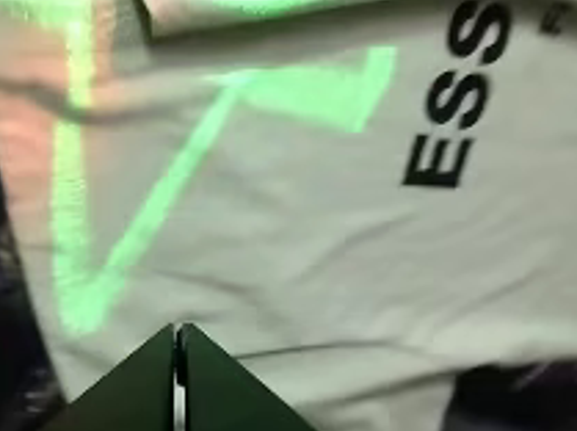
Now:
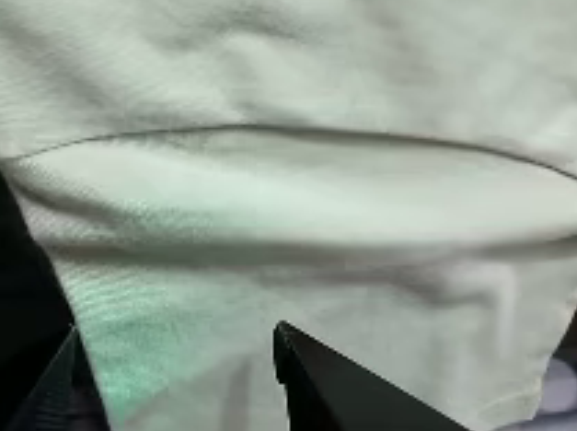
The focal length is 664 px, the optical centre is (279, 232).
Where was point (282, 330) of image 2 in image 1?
on the gripper
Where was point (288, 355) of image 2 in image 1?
on the gripper
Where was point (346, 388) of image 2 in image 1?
on the gripper
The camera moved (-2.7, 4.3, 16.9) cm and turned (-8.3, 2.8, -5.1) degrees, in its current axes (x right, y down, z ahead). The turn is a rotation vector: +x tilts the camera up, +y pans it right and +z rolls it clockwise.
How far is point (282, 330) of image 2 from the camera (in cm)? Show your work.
In image 1: it moves with the camera, so can't triangulate
Depth by eye ≈ 16.0 cm
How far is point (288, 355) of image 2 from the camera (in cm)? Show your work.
In image 1: it moves with the camera, so can't triangulate
Depth by eye ≈ 15.0 cm
